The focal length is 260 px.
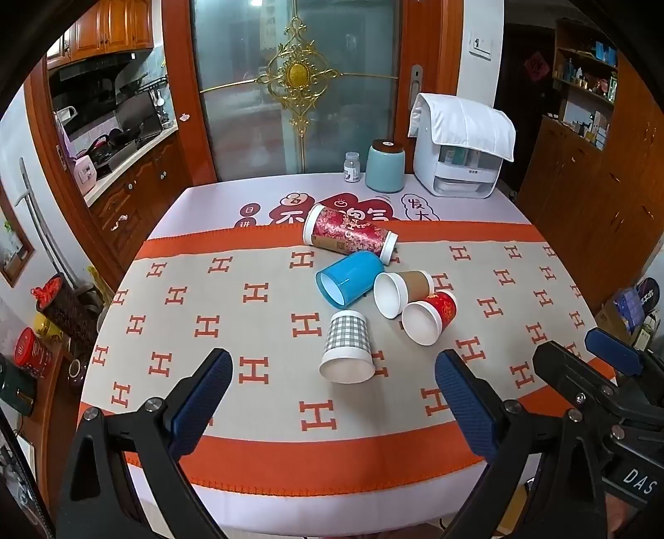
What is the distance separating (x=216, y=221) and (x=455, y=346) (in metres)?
0.622

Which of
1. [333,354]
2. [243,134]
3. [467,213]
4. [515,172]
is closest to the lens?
[333,354]

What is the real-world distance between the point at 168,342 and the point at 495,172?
37.24 inches

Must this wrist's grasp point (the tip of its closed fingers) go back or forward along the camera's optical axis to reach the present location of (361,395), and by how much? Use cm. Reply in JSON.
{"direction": "forward", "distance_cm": 20.4}

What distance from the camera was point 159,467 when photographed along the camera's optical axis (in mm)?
42

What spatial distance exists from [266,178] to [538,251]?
2.873 feet

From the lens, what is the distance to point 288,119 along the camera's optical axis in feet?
2.244

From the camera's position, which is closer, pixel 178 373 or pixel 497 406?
pixel 497 406

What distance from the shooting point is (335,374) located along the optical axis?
351 millimetres

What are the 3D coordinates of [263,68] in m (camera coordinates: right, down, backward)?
(-0.199, -0.631, -0.539)

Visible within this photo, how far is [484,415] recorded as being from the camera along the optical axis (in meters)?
0.066

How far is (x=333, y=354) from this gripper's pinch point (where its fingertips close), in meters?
0.191

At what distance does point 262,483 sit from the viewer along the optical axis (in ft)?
0.808

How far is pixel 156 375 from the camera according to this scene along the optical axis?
1.108 feet

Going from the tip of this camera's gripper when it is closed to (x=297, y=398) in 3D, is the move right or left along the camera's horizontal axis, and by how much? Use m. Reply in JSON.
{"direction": "left", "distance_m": 0.047}

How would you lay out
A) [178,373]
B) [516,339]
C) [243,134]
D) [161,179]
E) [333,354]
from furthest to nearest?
1. [161,179]
2. [243,134]
3. [516,339]
4. [178,373]
5. [333,354]

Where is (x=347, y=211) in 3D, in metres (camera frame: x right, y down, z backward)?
(0.042, -0.179, -0.634)

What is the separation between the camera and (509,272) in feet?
1.604

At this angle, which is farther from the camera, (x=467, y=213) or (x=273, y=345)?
(x=467, y=213)

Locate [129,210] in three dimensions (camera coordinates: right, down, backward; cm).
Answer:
(-129.5, -45.5, -122.3)

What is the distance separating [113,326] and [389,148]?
80.3 cm

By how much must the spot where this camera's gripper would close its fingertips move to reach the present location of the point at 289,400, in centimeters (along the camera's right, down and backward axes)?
(-5.8, 13.3, -19.9)

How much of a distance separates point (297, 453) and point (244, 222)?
0.527 meters

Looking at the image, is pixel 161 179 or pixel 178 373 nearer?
pixel 178 373

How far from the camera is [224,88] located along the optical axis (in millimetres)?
569

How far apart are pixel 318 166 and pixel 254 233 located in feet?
1.334

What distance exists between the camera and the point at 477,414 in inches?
2.73
